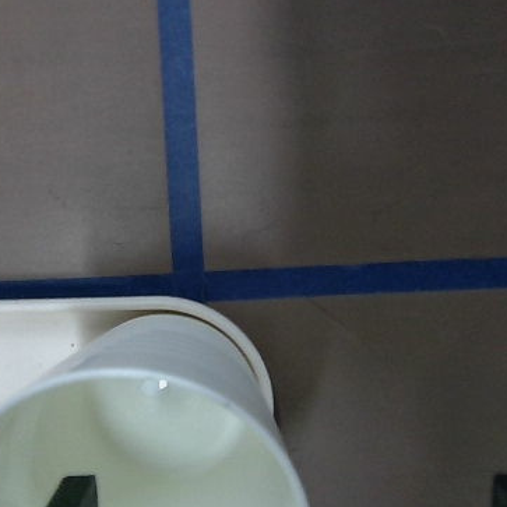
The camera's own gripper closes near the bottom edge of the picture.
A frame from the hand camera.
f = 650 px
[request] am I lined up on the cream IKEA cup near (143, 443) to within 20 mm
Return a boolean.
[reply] false
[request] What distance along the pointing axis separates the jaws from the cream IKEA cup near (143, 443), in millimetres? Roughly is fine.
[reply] The forward offset of the cream IKEA cup near (143, 443) from the gripper's fingertips along the gripper's axis is 51 mm.
